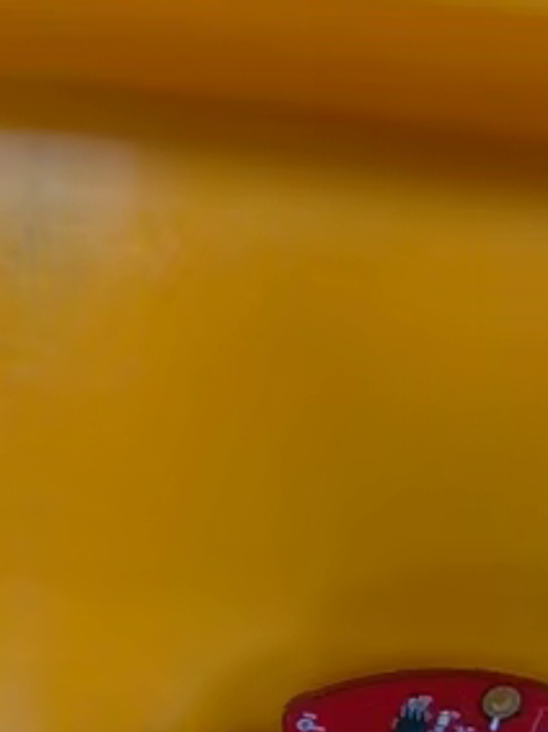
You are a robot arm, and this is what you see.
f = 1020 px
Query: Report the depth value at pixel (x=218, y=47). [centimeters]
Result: 11.6 cm
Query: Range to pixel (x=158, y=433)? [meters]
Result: 0.160 m
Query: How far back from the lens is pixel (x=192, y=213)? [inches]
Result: 6.1 in
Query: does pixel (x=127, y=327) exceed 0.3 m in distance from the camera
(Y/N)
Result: N
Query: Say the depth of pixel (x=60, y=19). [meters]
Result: 0.111 m
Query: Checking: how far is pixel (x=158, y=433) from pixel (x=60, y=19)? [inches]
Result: 2.7 in
